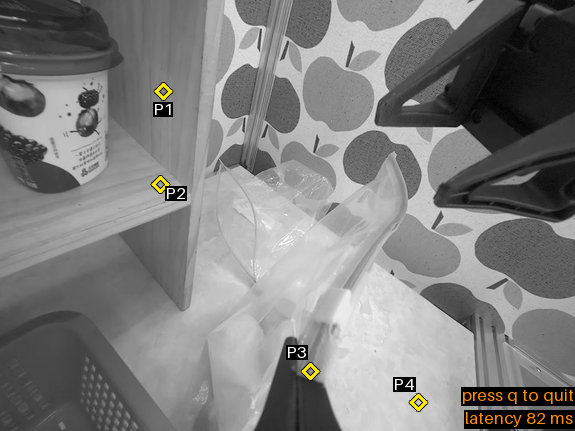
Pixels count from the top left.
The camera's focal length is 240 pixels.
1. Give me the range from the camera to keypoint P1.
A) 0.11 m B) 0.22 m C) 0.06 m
B) 0.22 m
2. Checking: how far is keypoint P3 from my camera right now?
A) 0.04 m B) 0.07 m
B) 0.07 m
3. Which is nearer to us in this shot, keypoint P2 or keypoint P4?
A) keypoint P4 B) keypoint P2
B) keypoint P2
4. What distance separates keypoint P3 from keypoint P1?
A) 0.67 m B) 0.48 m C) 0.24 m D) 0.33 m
C) 0.24 m
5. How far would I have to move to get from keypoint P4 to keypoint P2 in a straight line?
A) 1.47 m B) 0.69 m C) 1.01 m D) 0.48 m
D) 0.48 m
